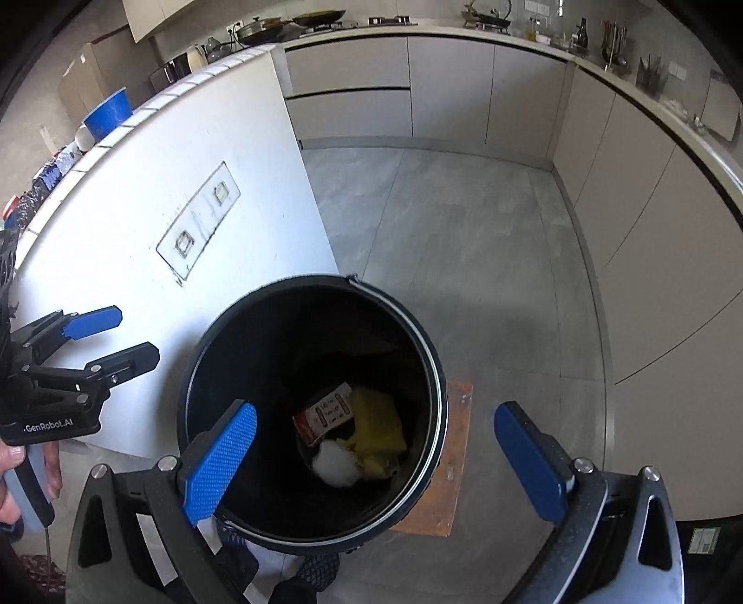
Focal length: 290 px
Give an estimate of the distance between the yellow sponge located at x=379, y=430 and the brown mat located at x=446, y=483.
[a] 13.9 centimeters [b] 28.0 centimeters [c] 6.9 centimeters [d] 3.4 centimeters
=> a
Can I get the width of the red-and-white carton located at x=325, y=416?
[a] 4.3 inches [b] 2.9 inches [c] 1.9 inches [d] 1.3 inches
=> c
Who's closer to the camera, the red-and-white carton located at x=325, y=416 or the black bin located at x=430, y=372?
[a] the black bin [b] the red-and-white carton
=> a
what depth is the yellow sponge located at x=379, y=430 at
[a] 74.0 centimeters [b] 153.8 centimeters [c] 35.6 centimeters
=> c
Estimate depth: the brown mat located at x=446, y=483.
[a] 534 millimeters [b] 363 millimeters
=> b
